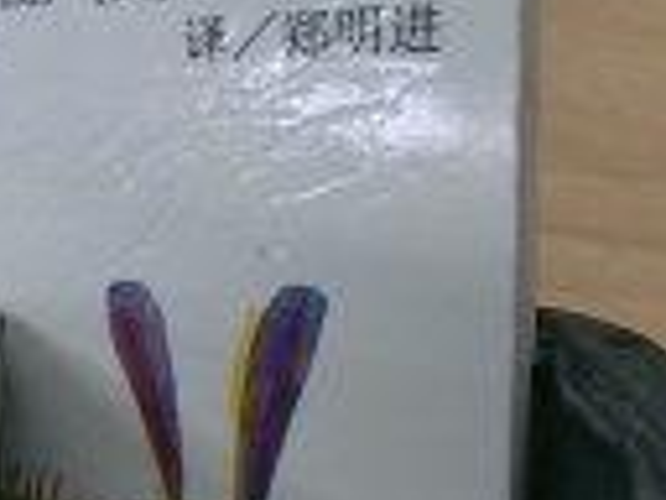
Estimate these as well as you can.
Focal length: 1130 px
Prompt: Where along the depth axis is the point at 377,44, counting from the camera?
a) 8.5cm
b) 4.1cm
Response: a

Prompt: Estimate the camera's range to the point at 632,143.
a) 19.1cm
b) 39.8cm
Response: a

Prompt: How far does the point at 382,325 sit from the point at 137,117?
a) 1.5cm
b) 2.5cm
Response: b

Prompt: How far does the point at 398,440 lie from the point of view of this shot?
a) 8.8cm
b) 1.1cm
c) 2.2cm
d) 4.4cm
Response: a

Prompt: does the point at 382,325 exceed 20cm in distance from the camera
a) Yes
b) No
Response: b

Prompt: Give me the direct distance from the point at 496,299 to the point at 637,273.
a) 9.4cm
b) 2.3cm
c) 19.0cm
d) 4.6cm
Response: a

